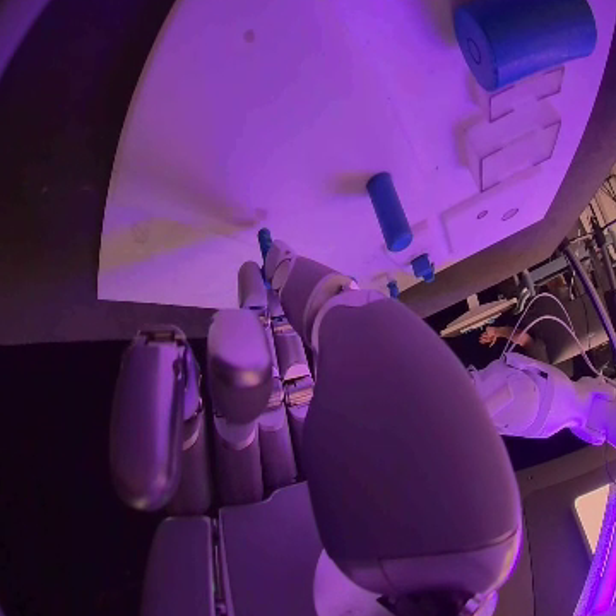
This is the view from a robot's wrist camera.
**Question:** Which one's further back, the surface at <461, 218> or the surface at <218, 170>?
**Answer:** The surface at <461, 218>.

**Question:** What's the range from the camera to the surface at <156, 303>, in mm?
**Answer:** About 183 millimeters.

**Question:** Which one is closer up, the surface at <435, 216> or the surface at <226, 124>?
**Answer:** The surface at <226, 124>.

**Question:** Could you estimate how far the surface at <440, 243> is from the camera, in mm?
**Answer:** About 242 millimeters.

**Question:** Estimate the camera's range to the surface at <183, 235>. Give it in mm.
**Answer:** About 133 millimeters.

